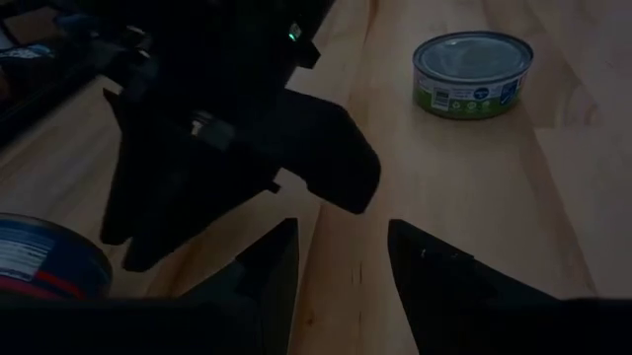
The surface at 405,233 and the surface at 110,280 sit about 16.1cm from each other.
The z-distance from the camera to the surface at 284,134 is 10.0cm.
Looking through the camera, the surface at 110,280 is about 16.9cm away.
